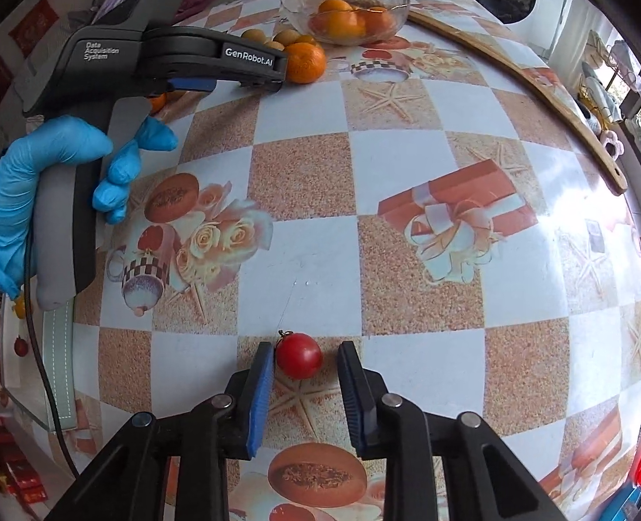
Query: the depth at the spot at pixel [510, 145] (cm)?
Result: 14.5cm
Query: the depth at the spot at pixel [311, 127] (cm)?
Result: 17.0cm
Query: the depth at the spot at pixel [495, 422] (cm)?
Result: 10.1cm
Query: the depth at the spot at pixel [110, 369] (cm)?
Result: 14.3cm
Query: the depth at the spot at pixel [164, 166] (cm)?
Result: 18.6cm
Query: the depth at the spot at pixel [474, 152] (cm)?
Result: 14.6cm
